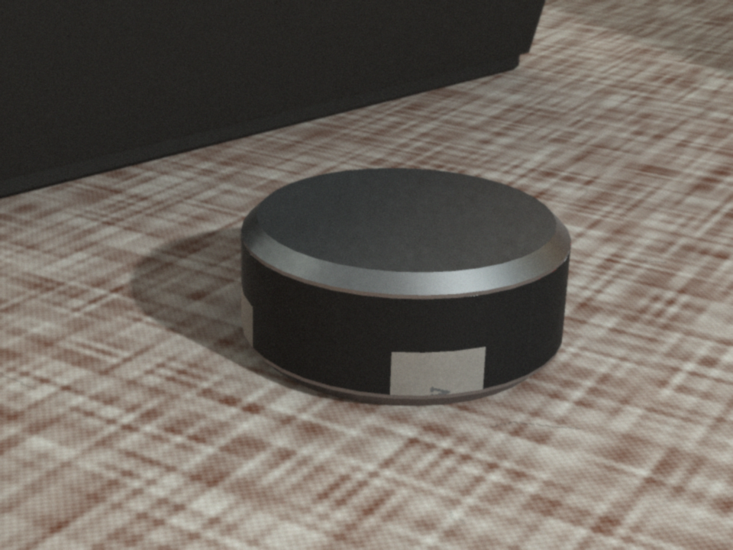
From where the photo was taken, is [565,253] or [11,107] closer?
[565,253]

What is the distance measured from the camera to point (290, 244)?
0.33 m

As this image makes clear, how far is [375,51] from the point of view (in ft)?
1.83

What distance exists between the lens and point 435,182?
378 mm

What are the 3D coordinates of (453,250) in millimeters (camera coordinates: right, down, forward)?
(21, -6, 332)

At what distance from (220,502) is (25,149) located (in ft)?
0.67

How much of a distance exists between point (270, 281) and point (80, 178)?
17.0 centimetres

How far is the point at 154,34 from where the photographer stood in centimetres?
46.6

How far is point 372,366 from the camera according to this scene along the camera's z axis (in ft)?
1.06

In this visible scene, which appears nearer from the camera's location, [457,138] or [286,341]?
[286,341]

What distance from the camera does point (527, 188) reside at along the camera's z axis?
484 mm

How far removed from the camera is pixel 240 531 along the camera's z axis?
280 millimetres

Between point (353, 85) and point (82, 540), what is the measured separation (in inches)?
12.44

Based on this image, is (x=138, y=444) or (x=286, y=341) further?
(x=286, y=341)

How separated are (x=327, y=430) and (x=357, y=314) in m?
0.03

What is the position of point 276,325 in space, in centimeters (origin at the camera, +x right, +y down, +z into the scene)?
(-2.2, 1.2, 33.4)

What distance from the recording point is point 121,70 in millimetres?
464

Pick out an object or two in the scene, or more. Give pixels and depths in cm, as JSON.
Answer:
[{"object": "can", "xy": [404, 285], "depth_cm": 31.7}]
